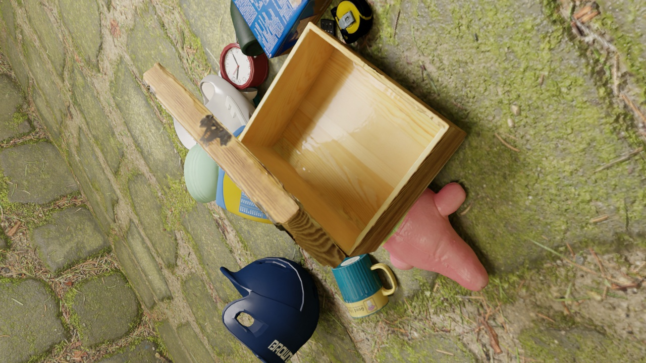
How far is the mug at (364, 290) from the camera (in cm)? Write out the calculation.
Edges: (356, 256), (377, 311)
Physical span: about 11.7 cm
Span in the image = sqrt((377 - 356)^2 + (311 - 256)^2) = 59 px
Focal length: about 460 px
Distance = focal length * physical span / span in the image = 460 * 11.7 / 59 = 91.2 cm
